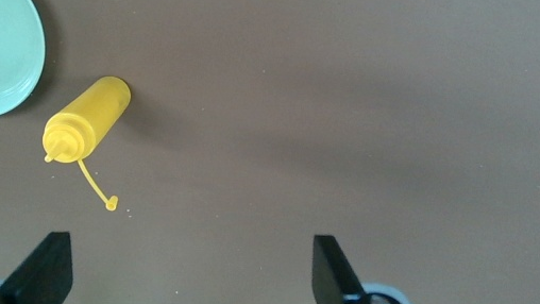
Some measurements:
**What distance is the yellow squeeze bottle from the robot's fingertips?
A: 508 mm
B: 107 mm
C: 233 mm
D: 1106 mm**
C

